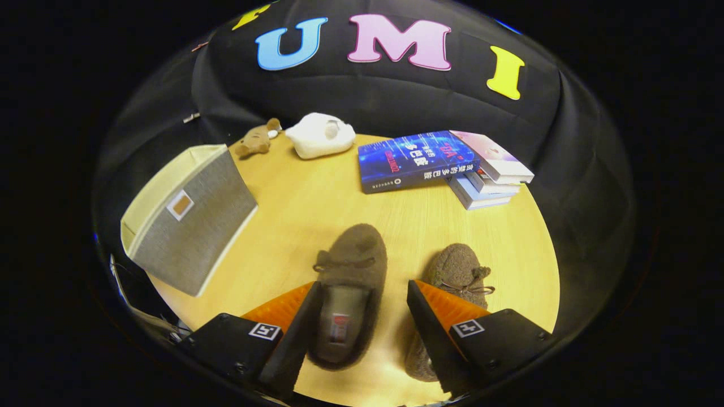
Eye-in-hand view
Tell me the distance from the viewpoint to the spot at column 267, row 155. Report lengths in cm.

52.4 cm from the camera.

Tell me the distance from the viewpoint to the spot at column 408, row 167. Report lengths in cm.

36.8 cm from the camera.

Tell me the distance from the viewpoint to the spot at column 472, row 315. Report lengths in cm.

7.9 cm from the camera.

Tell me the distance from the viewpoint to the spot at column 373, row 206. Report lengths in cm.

36.8 cm from the camera.

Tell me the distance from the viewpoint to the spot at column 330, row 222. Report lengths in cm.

33.7 cm from the camera.

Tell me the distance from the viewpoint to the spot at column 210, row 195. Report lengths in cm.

22.3 cm from the camera.

